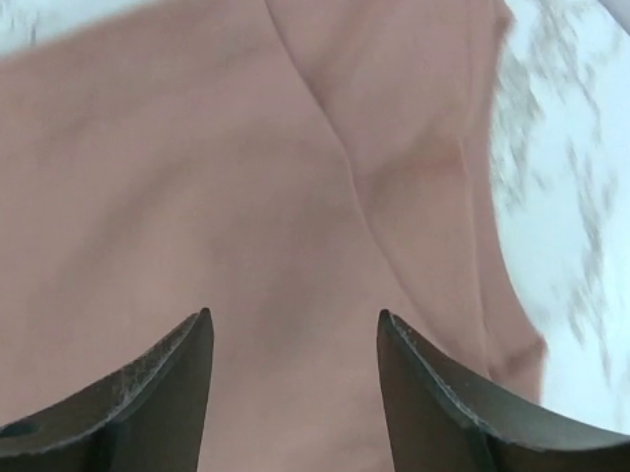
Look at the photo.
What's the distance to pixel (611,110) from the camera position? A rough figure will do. Pixel (611,110) sits about 24 centimetres away.
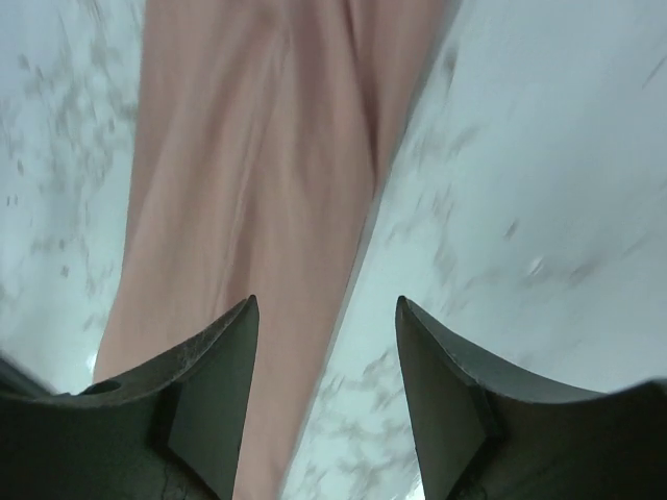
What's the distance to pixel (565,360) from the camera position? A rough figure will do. Pixel (565,360) sits about 22 centimetres away.
